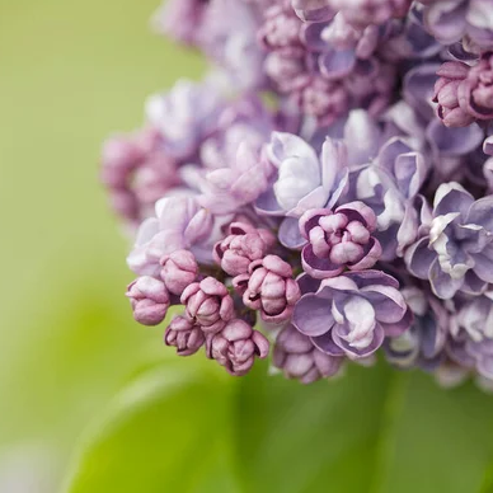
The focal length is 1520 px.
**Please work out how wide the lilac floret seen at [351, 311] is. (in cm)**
1.7 centimetres.

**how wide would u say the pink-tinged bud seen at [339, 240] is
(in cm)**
1.2 centimetres.

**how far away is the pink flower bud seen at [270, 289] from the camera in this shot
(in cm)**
21.7 centimetres.

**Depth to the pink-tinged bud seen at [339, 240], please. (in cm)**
22.2 centimetres.

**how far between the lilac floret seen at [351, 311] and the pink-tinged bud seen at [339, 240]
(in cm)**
1.1 centimetres.

